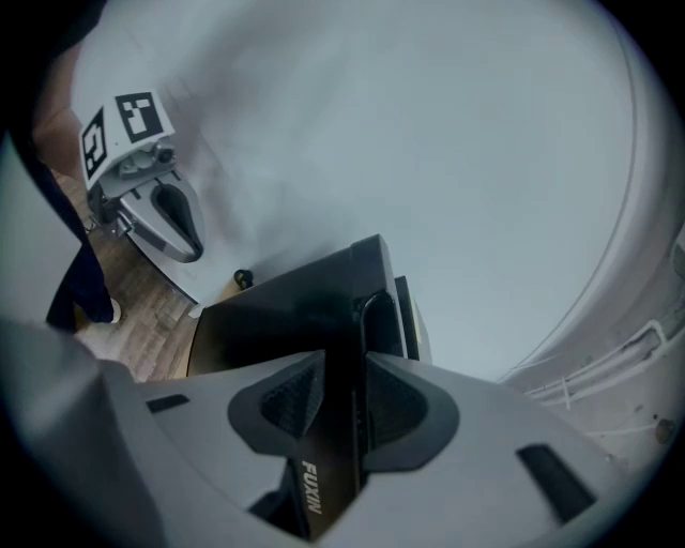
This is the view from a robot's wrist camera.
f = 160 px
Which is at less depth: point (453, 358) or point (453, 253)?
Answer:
Looking at point (453, 358) and point (453, 253), what sits nearer the lens is point (453, 253).
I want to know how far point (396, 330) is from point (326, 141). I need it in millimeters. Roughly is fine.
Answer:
The 3D distance between point (396, 330) and point (326, 141) comes to 315mm.
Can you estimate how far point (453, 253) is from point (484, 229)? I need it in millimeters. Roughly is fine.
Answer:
From point (484, 229) to point (453, 253) it is 97mm.
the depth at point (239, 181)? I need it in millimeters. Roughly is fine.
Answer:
Point (239, 181) lies at roughly 305mm from the camera.
